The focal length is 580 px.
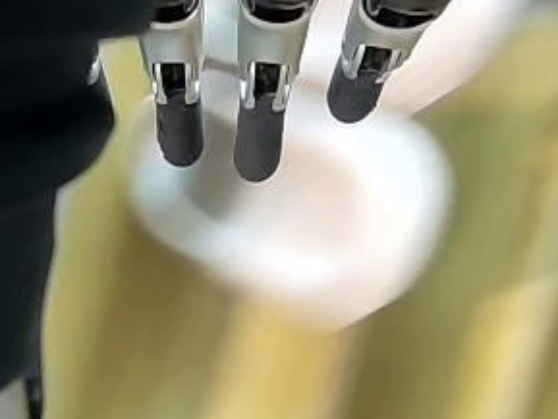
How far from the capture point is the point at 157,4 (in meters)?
0.10

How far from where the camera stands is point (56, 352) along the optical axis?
41.1 cm

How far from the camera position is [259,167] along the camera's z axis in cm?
17.0

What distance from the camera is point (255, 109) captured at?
14.8 centimetres

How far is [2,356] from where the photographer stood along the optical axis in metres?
0.06

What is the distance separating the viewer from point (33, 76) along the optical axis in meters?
0.05

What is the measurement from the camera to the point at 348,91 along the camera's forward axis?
0.508ft

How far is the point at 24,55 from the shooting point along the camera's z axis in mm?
46

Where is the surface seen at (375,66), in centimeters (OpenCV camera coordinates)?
(2.3, -3.5, 14.3)

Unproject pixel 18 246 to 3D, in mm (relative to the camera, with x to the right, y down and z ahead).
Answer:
(-25, 3, 53)

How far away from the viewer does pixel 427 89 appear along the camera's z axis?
226 millimetres

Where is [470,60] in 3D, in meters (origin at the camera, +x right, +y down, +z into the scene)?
(0.071, -0.057, 0.228)
